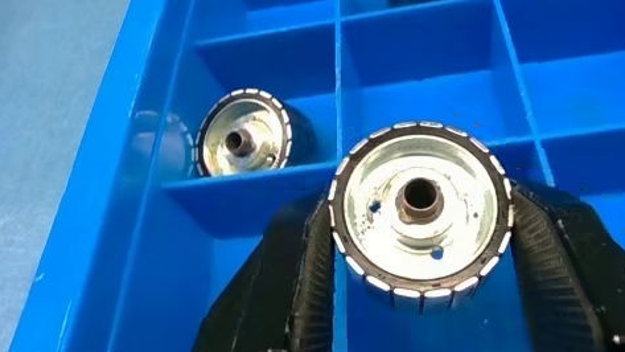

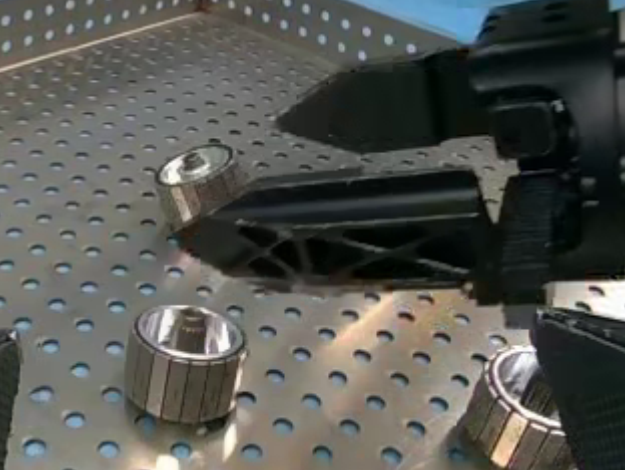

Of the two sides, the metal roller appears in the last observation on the left.
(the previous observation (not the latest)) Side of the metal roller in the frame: right.
